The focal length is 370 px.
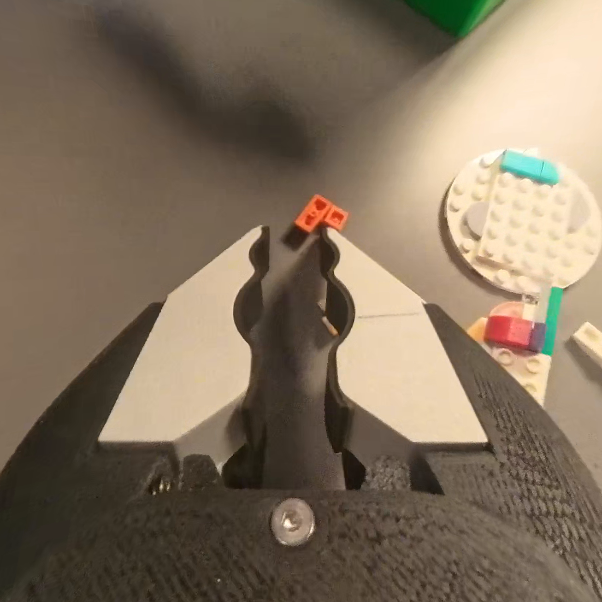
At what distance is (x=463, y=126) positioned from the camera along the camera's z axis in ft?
0.536

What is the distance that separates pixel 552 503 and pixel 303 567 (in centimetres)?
3.9

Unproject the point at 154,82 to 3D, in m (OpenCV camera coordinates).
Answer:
(-0.069, -0.104, 0.164)

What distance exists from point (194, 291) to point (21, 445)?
4.7 centimetres

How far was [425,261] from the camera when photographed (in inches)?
6.07

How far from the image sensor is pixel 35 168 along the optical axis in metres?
0.157

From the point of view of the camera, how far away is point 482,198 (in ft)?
0.506

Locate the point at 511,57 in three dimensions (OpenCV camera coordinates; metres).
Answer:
(0.102, -0.119, 0.169)

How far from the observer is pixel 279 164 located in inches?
6.27

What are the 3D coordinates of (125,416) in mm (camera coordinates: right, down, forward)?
(-32, 20, 71)

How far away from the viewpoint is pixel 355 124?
163 millimetres

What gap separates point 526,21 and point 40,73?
0.781 ft

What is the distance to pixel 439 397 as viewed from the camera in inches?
2.92

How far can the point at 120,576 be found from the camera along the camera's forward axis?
4.9 centimetres

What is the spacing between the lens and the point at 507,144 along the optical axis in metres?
0.162
